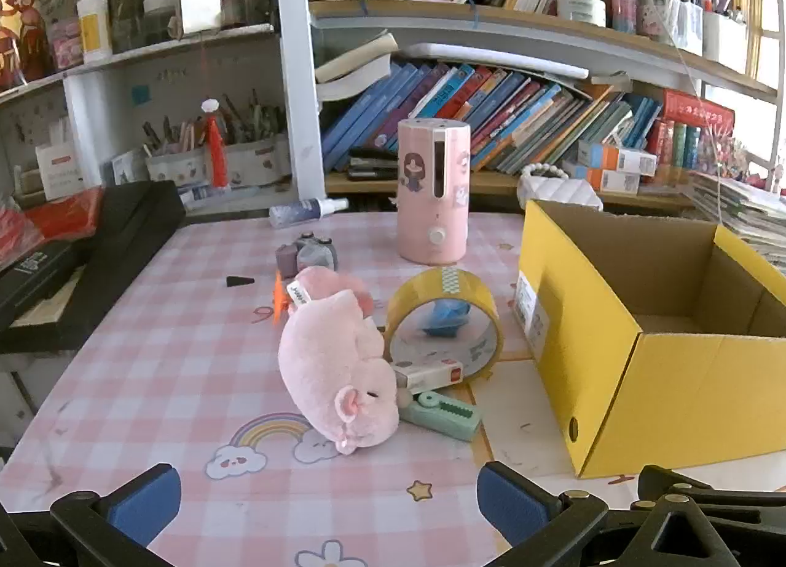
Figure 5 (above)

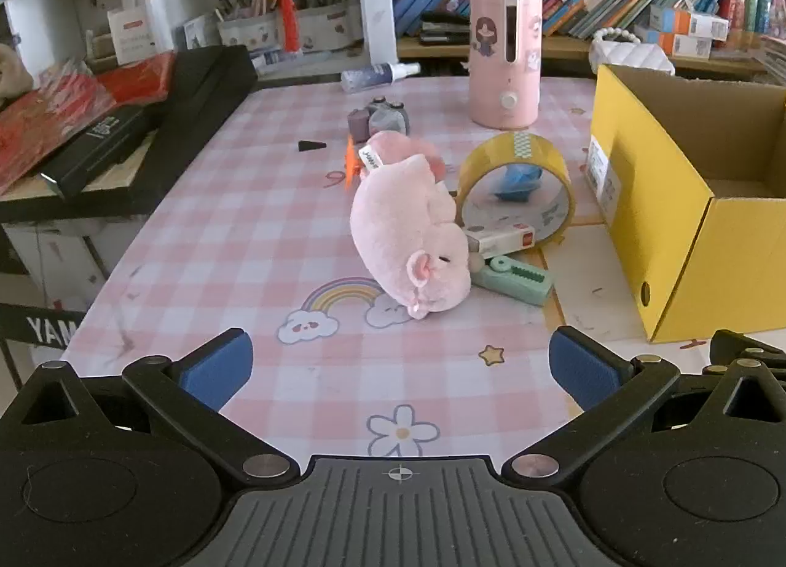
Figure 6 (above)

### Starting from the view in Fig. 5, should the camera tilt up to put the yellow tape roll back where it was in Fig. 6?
No.

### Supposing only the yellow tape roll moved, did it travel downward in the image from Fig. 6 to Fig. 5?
Yes.

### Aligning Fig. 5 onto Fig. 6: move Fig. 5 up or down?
Up.

